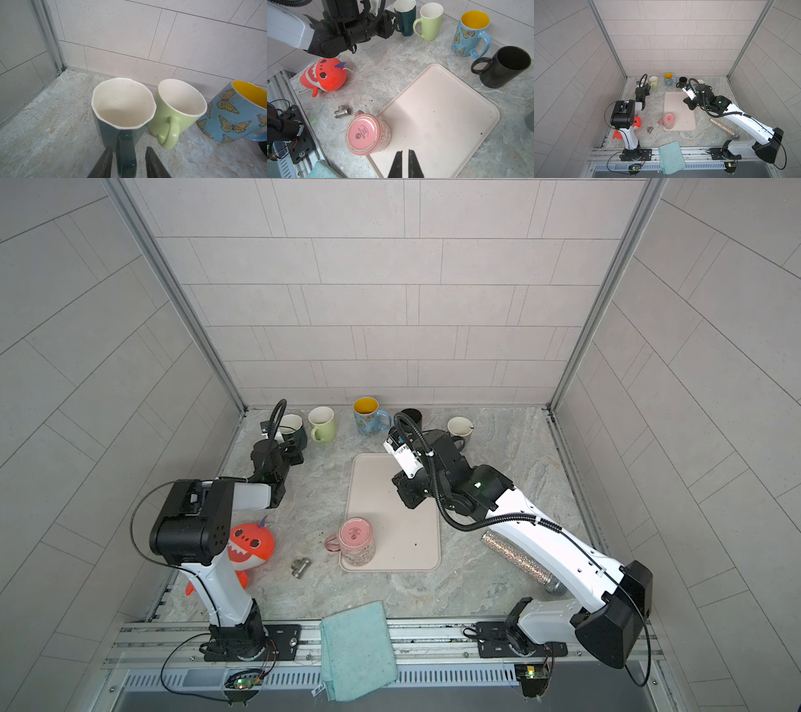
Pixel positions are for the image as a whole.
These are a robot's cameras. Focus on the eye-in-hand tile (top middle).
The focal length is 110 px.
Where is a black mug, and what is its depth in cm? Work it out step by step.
Location: (500, 71)
Endpoints: (494, 54), (511, 79)
Size in the image = √((511 - 494)² + (79 - 54)²) = 30 px
Physical size ≈ 8.5 cm
Depth = focal length × physical size / size in the image = 110 × 8.5 / 30 = 31.2 cm
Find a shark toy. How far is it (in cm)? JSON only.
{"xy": [326, 74], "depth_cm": 36.9}
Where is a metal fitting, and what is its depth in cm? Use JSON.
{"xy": [341, 111], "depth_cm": 37.9}
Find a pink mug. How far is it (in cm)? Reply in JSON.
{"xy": [365, 134], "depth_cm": 25.0}
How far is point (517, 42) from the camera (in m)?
0.42
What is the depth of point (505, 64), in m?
0.35
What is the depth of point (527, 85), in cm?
36.4
